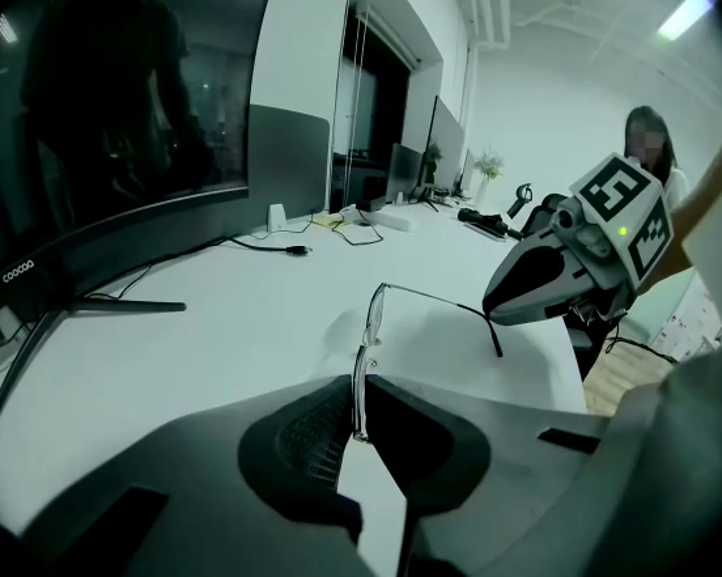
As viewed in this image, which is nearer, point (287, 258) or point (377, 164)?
point (287, 258)

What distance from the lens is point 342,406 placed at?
0.299 ft

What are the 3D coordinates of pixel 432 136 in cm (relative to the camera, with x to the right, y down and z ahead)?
(29.0, -60.8, 65.1)

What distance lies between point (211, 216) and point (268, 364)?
30.7 cm

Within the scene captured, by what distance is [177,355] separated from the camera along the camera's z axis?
5.76 inches

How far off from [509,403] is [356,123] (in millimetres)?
1594

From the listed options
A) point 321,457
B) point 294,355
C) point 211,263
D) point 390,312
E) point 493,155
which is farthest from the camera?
point 493,155

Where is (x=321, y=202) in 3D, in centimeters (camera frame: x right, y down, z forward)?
(-11.0, -24.0, 51.4)

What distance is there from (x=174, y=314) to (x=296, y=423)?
235 millimetres

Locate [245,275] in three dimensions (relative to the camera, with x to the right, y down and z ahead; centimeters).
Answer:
(-17.2, -1.9, 26.8)

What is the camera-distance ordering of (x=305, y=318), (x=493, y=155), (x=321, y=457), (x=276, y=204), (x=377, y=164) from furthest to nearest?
(x=377, y=164), (x=493, y=155), (x=276, y=204), (x=305, y=318), (x=321, y=457)

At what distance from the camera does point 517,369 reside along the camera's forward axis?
0.183 metres

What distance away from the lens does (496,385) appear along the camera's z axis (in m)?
0.167

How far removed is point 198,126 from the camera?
15.3 centimetres

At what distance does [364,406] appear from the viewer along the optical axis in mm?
98

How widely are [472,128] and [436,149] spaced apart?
2.181 m

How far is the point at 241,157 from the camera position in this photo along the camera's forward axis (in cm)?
22.5

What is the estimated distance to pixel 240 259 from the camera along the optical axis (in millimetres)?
302

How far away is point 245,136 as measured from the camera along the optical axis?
212mm

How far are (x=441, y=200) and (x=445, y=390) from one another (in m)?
1.342

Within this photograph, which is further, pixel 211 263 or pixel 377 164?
pixel 377 164

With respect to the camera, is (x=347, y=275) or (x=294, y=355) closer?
(x=294, y=355)

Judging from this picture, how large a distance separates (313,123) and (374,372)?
1.667ft
